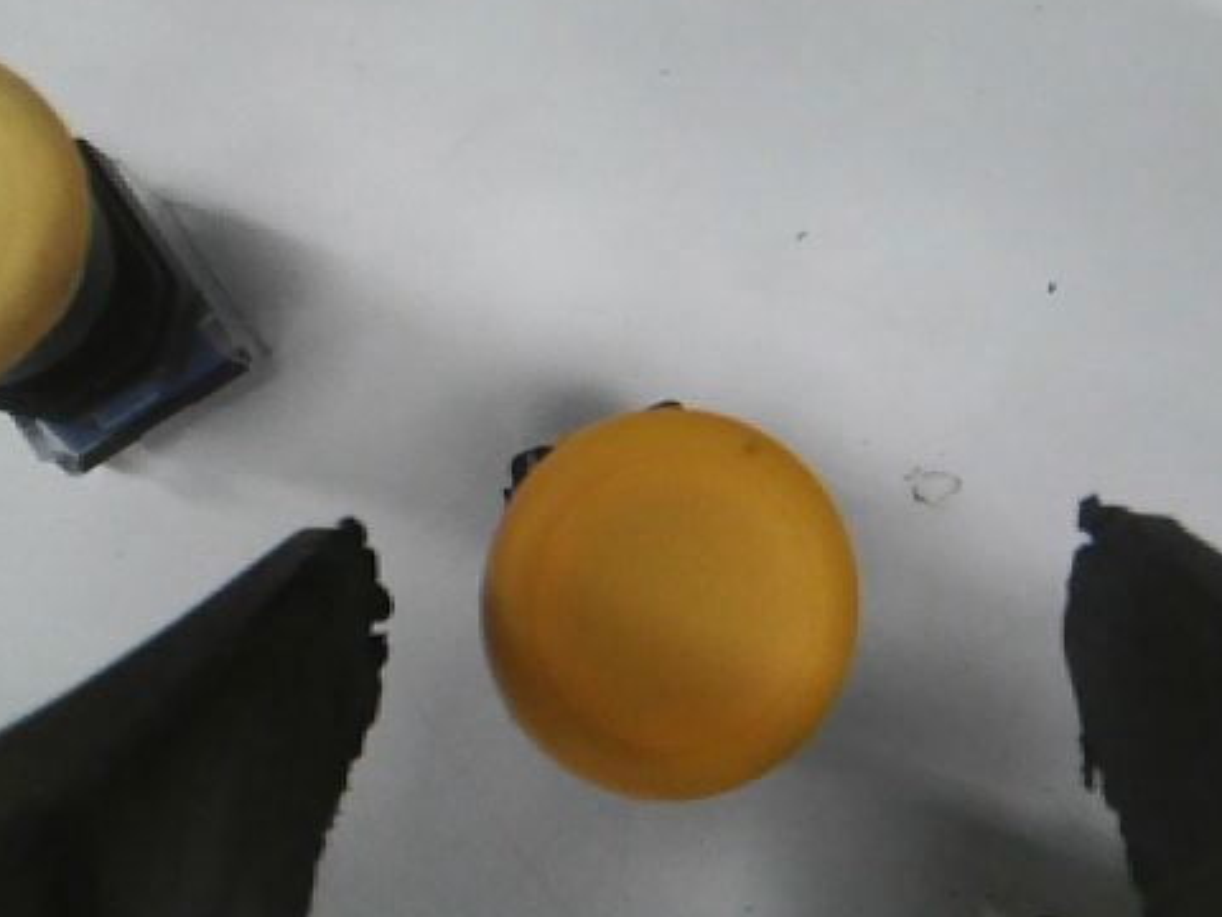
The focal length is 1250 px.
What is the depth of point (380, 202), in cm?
20.2
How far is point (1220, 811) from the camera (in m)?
0.089
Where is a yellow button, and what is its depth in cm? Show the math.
Location: (673, 564)
Opposite edges: (670, 411), (670, 798)
Apparent size = 798 − 411 = 387 px
Actual size ≈ 3.8 cm
Depth = focal length × actual size ÷ apparent size = 1250 × 3.8 ÷ 387 = 12.3 cm
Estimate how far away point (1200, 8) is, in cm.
22.7
